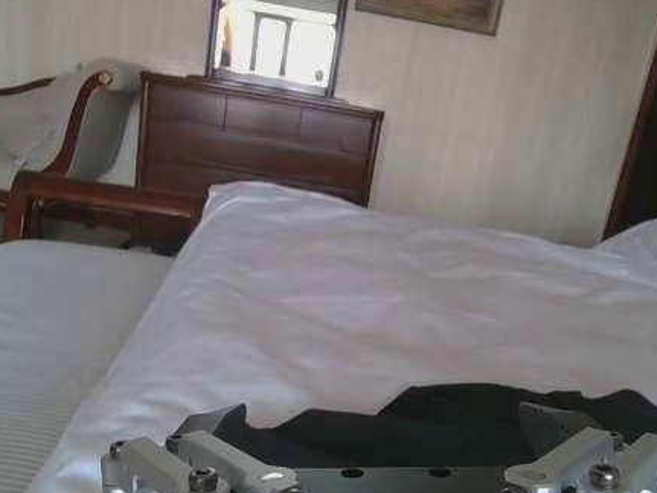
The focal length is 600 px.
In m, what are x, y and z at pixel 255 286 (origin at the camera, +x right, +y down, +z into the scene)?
(-0.097, 0.054, 0.807)

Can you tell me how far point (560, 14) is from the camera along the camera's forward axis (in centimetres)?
338.0

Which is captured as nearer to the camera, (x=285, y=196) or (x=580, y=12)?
(x=285, y=196)

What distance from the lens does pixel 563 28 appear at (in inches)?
133.77

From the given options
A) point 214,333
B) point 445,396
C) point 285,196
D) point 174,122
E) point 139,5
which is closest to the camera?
point 445,396

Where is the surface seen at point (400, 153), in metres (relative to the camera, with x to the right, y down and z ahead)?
(0.417, -0.534, 3.501)

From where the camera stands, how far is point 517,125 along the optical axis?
138.10 inches

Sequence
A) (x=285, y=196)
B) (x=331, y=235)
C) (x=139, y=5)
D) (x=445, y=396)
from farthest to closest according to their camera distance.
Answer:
1. (x=139, y=5)
2. (x=285, y=196)
3. (x=331, y=235)
4. (x=445, y=396)

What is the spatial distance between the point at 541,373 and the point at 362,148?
2.46 m

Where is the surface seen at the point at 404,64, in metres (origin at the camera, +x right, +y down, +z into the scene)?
(0.428, -1.007, 3.391)

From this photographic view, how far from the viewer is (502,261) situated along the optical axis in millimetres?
1151

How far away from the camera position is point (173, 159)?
116.75 inches

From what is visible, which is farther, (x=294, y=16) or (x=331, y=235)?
(x=294, y=16)

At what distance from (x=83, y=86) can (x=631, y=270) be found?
7.408 feet

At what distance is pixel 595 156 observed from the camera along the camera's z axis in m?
3.57

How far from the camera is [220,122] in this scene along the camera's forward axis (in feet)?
9.66

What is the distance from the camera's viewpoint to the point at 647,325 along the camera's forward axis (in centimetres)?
88.3

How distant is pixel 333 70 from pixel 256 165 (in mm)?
748

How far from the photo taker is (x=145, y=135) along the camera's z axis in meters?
2.93

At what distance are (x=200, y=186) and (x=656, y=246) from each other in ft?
7.02

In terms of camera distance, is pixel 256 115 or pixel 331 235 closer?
pixel 331 235

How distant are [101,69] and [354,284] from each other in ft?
7.21

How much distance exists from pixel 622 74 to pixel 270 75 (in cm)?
202.9
